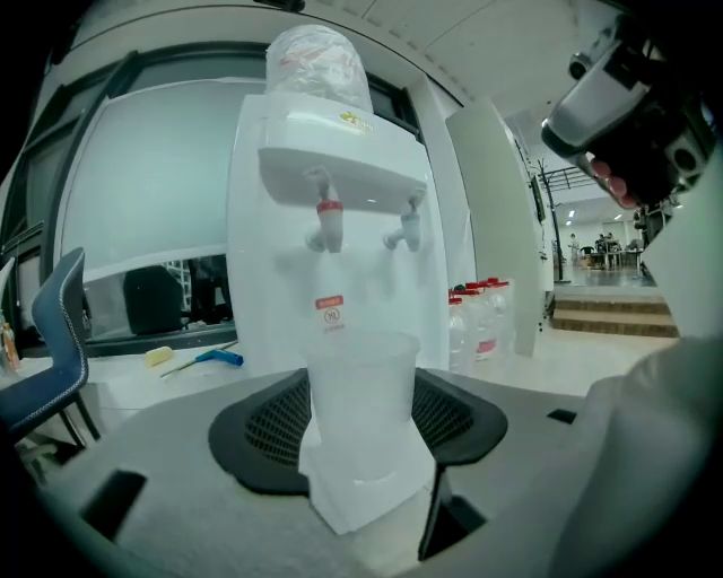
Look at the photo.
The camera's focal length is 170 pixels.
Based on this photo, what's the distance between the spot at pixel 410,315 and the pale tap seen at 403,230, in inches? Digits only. 5
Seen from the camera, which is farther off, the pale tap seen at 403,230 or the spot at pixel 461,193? spot at pixel 461,193
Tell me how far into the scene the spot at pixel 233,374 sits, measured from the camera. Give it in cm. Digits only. 37
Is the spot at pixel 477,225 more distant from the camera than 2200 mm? No
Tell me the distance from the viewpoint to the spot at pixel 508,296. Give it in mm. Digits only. 792
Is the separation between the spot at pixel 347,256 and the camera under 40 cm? Yes
